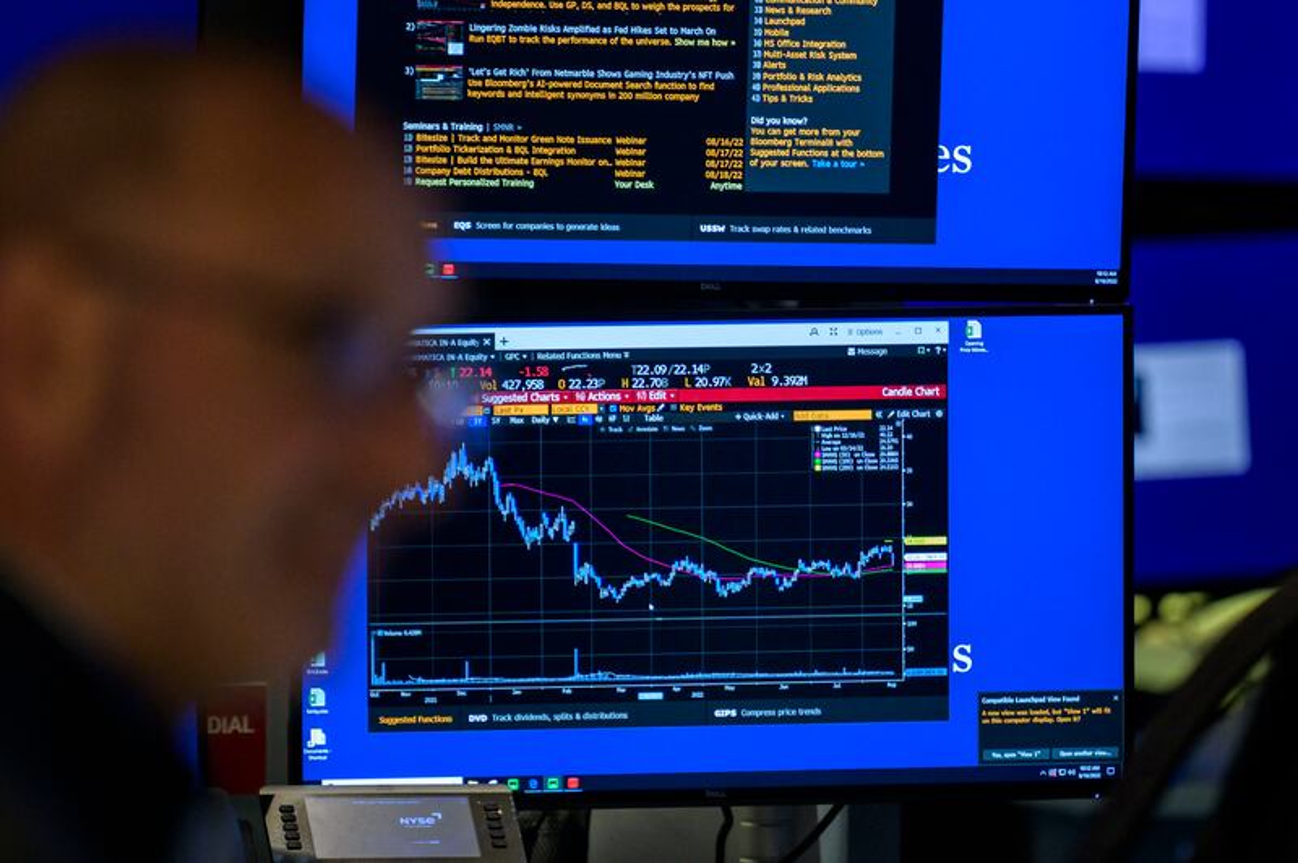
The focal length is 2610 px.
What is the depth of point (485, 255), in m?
1.70
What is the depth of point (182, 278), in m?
1.13
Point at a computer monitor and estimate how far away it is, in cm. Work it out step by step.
Pixel: (750, 563)
Edge pixels: (341, 615), (1126, 518)
Size in pixels = √((1126 − 341)² + (615 − 518)²) = 791 px
Actual size ≈ 51.5 cm
Distance from the camera = focal length × actual size / size in pixels = 2610 × 51.5 / 791 = 169.9 cm
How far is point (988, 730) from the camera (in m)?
1.70
